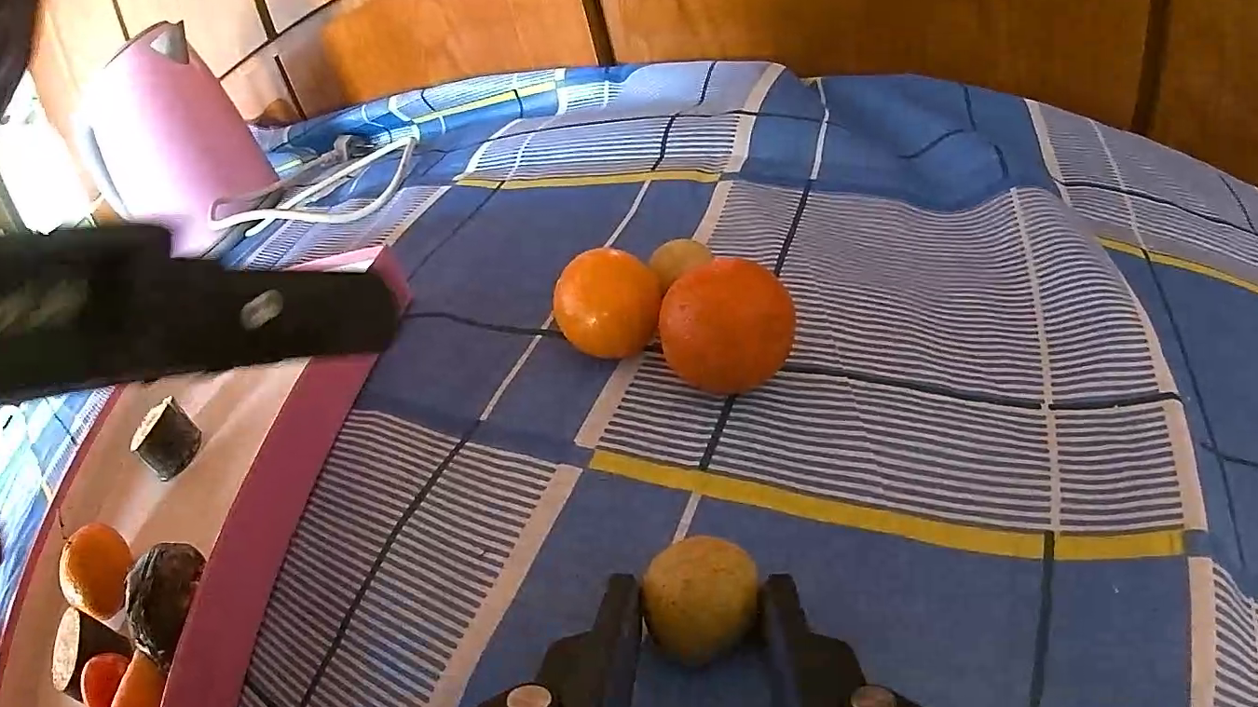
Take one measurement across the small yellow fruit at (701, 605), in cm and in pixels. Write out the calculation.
Physical span ~ 2.7 cm
Opposite edges: (696, 536), (706, 663)
Span in pixels = sqrt((706 - 696)**2 + (663 - 536)**2) = 127 px
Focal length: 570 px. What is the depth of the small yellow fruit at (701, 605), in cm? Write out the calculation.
Depth = focal length * physical span / span in pixels = 570 * 2.7 / 127 = 12.1 cm
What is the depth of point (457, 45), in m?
0.360
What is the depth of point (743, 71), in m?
0.293
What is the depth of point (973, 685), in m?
0.107
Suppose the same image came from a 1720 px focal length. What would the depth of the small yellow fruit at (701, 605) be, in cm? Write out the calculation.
Depth = focal length * physical span / span in pixels = 1720 * 2.7 / 127 = 36.6 cm
